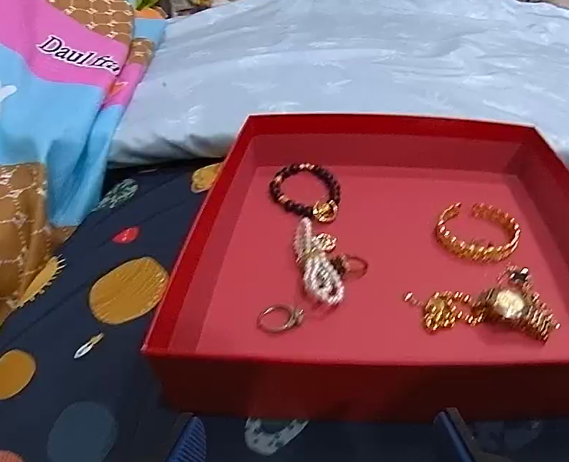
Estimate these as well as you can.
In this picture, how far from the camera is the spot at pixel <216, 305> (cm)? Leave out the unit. 25.1
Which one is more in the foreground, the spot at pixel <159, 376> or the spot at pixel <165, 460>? spot at pixel <165, 460>
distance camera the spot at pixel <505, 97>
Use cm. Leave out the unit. 41.9
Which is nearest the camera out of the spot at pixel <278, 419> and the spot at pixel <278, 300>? spot at pixel <278, 419>
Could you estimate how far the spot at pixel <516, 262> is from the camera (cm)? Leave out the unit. 26.0
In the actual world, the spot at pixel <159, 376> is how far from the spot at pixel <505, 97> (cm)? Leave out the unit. 43.1
